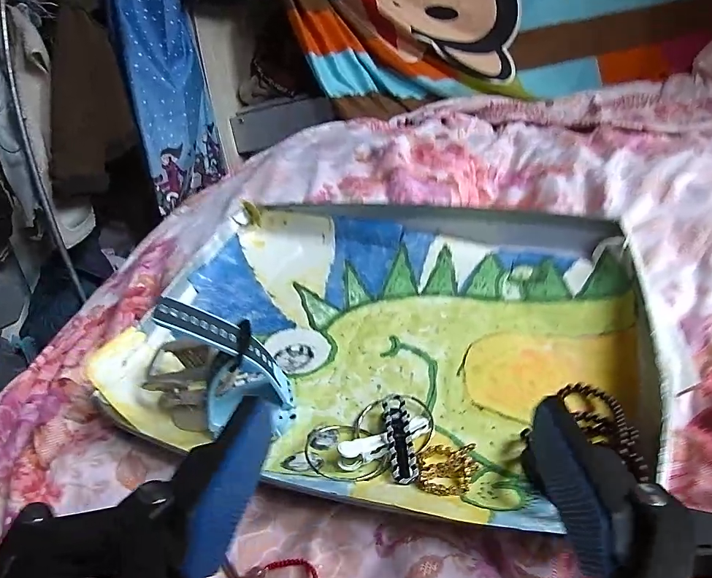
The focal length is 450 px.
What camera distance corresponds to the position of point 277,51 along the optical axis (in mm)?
1347

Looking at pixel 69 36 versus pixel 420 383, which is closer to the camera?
pixel 420 383

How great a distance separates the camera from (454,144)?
665mm

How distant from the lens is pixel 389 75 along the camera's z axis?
1230 mm

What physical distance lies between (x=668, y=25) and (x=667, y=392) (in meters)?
1.51

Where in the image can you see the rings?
(371,453)

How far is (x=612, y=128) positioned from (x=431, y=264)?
81.5cm

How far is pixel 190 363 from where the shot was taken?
0.29 metres

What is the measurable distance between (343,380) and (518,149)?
2.285ft

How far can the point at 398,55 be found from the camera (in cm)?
126.4

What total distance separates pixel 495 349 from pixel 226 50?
4.771 ft

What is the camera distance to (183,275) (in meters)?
0.37

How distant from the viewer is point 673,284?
318 mm

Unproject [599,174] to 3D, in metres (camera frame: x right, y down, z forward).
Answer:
(0.342, -0.163, 0.554)

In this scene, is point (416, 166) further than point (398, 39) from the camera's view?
No

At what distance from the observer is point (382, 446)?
0.23m

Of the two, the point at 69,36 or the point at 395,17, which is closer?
the point at 69,36

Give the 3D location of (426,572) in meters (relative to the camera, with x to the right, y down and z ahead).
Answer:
(0.031, 0.138, 0.185)
